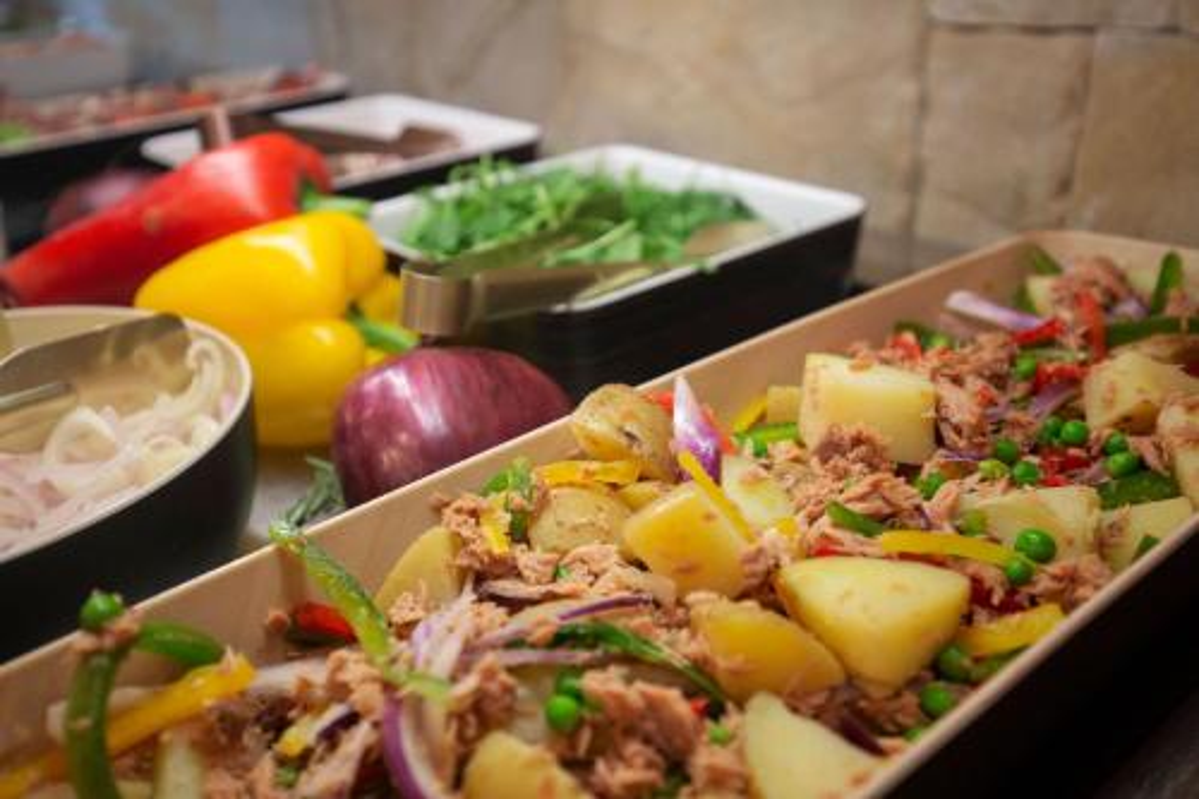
Longest side of the diced potato seen at (x=876, y=613) — how long (millimetres)? 53 mm
Tell me the width of the yellow bell pepper seen at (x=291, y=313) in the real world. (in millimetres) 90 mm
What depth does the camera see the yellow bell pepper seen at (x=291, y=313) at (millimetres)? 721 mm
whats closer to the camera the whole red onion seen at (x=435, y=413) or the salad greens the whole red onion
Estimate how far from the lens the white serving tray seen at (x=663, y=173) is. (in millimetres) 864 mm
